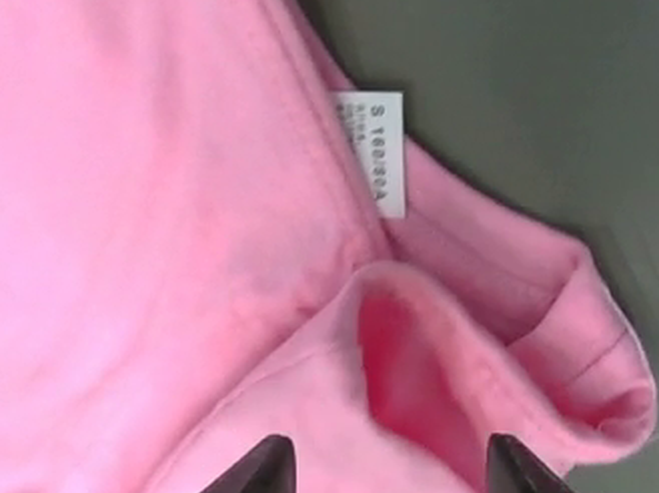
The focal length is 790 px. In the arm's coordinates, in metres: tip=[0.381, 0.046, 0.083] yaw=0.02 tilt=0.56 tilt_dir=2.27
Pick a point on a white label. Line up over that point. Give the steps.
White label: at (371, 113)
Where the gripper would land: (467, 342)
Offset right in the image ≈ -0.029 m
Offset up in the image ≈ 0.051 m
Image right, in the arm's axes = (cos(yaw), sin(yaw)) = (cos(0.02), sin(0.02)) = (1.000, 0.020)
Image up, in the arm's axes = (-sin(yaw), cos(yaw)) = (-0.020, 1.000)
Move = offset right * image right + offset up * image up = -0.029 * (1.000, 0.020) + 0.051 * (-0.020, 1.000) = (-0.030, 0.050) m
Target = tip + move = (0.381, 0.046) + (-0.030, 0.050) = (0.351, 0.096) m
Distance to move = sqrt((-0.030)^2 + 0.050^2) = 0.058 m
Lined up before moving (within 0.02 m)? 0.058 >= 0.02, so no
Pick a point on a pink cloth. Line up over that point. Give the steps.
Pink cloth: at (125, 265)
Where the gripper would land: (467, 342)
Offset right in the image ≈ -0.109 m
Offset up in the image ≈ 0.001 m
Image right, in the arm's axes = (cos(yaw), sin(yaw)) = (cos(0.02), sin(0.02)) = (1.000, 0.020)
Image up, in the arm's axes = (-sin(yaw), cos(yaw)) = (-0.020, 1.000)
Move = offset right * image right + offset up * image up = -0.109 * (1.000, 0.020) + 0.001 * (-0.020, 1.000) = (-0.109, -0.001) m
Target = tip + move = (0.381, 0.046) + (-0.109, -0.001) = (0.272, 0.045) m
Distance to move = sqrt((-0.109)^2 + (-0.001)^2) = 0.109 m
Lined up before moving (within 0.02 m)? 0.109 >= 0.02, so no
